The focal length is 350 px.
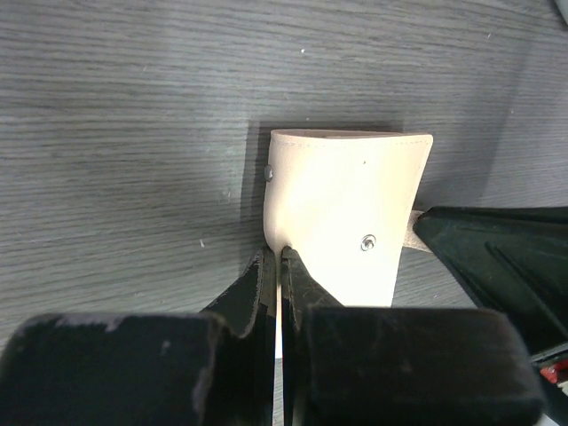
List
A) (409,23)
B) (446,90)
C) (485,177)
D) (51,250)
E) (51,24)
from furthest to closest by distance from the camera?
(485,177) → (446,90) → (409,23) → (51,250) → (51,24)

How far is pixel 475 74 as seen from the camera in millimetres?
178

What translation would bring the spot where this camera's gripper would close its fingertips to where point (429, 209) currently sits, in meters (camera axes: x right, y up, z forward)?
(0.082, 0.021, 0.039)

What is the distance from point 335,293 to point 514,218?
93mm

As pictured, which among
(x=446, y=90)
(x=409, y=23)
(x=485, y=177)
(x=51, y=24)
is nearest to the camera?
(x=51, y=24)

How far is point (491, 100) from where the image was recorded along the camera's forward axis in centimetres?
19.1

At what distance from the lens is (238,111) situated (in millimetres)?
129

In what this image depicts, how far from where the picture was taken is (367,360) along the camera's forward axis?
0.102 ft

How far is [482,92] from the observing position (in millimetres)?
185

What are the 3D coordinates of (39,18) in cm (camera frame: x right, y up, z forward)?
(-6.7, 5.4, 9.4)

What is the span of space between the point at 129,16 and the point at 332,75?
0.250 feet

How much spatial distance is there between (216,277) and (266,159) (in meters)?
0.056

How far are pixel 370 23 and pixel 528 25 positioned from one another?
4.13 inches

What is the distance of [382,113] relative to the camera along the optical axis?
160 mm

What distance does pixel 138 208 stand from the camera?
0.413 ft

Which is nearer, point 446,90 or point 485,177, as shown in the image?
point 446,90

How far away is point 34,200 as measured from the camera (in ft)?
0.360

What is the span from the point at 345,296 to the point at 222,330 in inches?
5.66

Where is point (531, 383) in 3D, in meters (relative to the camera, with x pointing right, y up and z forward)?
(0.021, -0.015, 0.030)

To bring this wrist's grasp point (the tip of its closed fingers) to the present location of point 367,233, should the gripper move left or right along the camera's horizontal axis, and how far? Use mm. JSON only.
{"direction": "right", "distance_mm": 42}

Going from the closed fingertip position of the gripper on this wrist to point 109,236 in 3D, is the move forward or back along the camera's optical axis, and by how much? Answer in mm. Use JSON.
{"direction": "back", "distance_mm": 24}

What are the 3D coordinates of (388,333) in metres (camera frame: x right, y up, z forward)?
(0.010, -0.011, 0.033)

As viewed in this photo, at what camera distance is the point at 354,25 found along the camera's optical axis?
137 mm

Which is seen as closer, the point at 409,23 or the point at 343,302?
the point at 409,23

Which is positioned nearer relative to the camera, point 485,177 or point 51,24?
point 51,24

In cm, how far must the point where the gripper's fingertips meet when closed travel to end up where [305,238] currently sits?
1.5

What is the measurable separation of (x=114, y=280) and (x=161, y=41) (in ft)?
0.285
